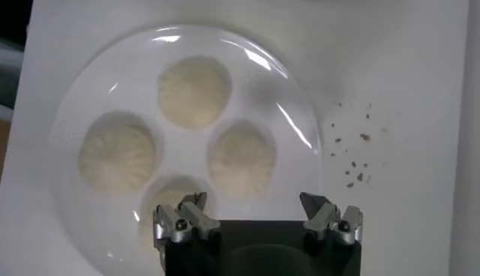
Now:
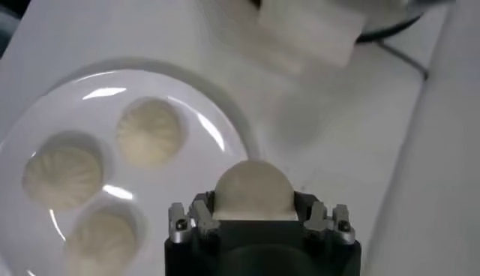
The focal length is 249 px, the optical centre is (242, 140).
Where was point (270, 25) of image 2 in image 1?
out of view
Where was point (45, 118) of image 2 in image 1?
[84, 102]
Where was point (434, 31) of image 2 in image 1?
out of view
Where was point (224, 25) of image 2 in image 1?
out of view
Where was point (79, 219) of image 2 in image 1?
[144, 203]
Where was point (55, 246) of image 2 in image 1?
[128, 235]
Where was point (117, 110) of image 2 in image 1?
[154, 79]
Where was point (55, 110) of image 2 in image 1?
[92, 92]
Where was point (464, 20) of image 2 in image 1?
out of view
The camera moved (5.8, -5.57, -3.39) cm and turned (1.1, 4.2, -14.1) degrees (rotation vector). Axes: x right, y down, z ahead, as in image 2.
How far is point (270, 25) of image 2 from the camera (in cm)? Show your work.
Match in image 1: out of view, so can't triangulate
Depth by eye ≈ 18.7 cm
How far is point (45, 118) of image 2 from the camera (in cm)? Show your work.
Match in image 1: (84, 102)
Lens distortion: small
Without the rotation = (84, 102) rotated by (-1.1, -4.2, 14.1) degrees = (72, 64)
Disparity in y = 64 − 118 = -54 px
Pixels from centre = 64 − 140 = -76 px
Depth = (focal length × move down − pixels from centre × move ahead) / disparity = (249 × (-5.57) − (-76) × (-3.39)) / (-54) = (-1386.93 − 257.64) / (-54) = -1644.57 / (-54) = 30.5 cm
